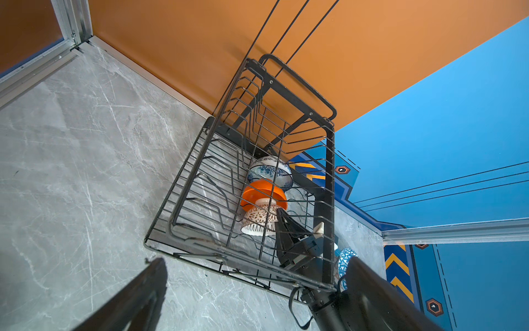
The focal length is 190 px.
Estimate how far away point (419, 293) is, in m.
0.658
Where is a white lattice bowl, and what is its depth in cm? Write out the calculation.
Location: (254, 221)
Edge pixels: (257, 235), (264, 198)
Size in the image = sqrt((264 - 257)**2 + (235 - 198)**2) = 38 px
Real size ~ 7.8 cm
Distance from the camera = focal length * real size / size in the image = 190 * 7.8 / 38 = 39.0 cm
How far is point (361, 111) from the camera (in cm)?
41.3
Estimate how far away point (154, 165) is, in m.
0.401
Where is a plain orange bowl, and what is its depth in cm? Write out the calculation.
Location: (261, 185)
Edge pixels: (242, 195), (284, 194)
Size in the image = sqrt((284 - 242)**2 + (195 - 194)**2) = 42 px
Real size ~ 9.8 cm
Distance from the camera = focal length * real size / size in the image = 190 * 9.8 / 42 = 44.3 cm
